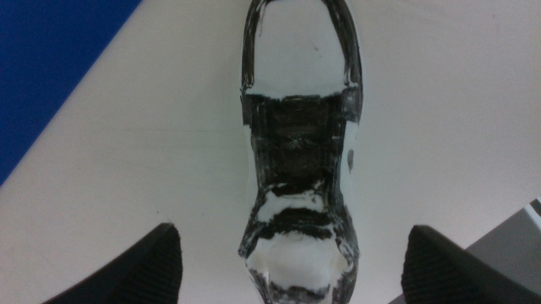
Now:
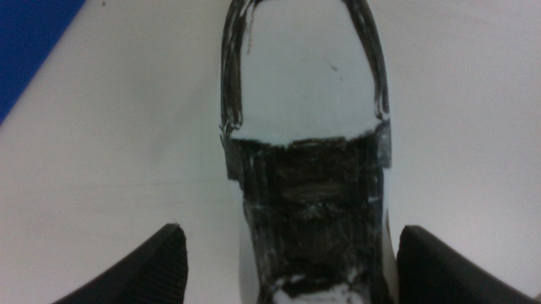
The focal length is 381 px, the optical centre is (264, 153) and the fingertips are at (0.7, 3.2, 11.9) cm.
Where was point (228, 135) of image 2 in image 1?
[244, 92]
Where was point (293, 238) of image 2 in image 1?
[281, 160]
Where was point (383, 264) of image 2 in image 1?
[340, 181]
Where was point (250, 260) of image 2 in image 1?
[254, 174]
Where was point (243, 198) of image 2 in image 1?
[250, 134]
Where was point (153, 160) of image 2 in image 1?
[191, 113]
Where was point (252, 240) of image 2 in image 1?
[255, 161]
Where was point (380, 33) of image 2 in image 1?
[357, 28]
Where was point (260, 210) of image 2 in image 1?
[261, 141]
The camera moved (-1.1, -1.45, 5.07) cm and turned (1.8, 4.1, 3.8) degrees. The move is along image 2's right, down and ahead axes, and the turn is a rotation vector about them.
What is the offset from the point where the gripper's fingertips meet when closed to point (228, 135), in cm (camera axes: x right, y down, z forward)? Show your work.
Match in image 1: (244, 92)
Lens distortion: small
With the camera's turn undone = (244, 92) rotated by (-1.8, -4.1, -3.8) degrees = (213, 106)
Disparity in y = 106 − 135 = -29 px
Pixels from centre = 106 − 153 = -47 px
Depth = (focal length × move down − pixels from centre × move ahead) ÷ disparity = (381 × (-1.45) − (-47) × 5.07) ÷ (-29) = (-552.45 − (-238.29)) ÷ (-29) = -314.16 ÷ (-29) = 10.8 cm
Right of the camera = (x − centre x) × depth ÷ focal length = (228 − 264) × 10.8 ÷ 381 = -1.0 cm
Down from the camera = (y − centre y) × depth ÷ focal length = (135 − 153) × 10.8 ÷ 381 = -0.5 cm
Offset = (right, down, depth) − fingertips = (-1.0, -0.5, 10.8) − (0.7, 3.2, 11.9) = (-1.7, -3.7, -1.1) cm
Between the fingers? no
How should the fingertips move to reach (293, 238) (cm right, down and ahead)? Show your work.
Match in image 1: (281, 160)
Lens distortion: small
With the camera's turn undone = (281, 160) rotated by (-1.8, -4.1, -3.8) degrees = (255, 172)
Disparity in y = 172 − 238 = -66 px
Pixels from centre = 172 − 153 = 19 px
Depth = (focal length × move down − pixels from centre × move ahead) ÷ disparity = (381 × (-1.45) − 19 × 5.07) ÷ (-66) = (-552.45 − 96.33) ÷ (-66) = -648.78 ÷ (-66) = 9.8 cm
Right of the camera = (x − centre x) × depth ÷ focal length = (293 − 264) × 9.8 ÷ 381 = 0.7 cm
Down from the camera = (y − centre y) × depth ÷ focal length = (238 − 153) × 9.8 ÷ 381 = 2.2 cm
Offset = (right, down, depth) − fingertips = (0.7, 2.2, 9.8) − (0.7, 3.2, 11.9) = (0.0, -1.0, -2.1) cm
Between the fingers? maybe
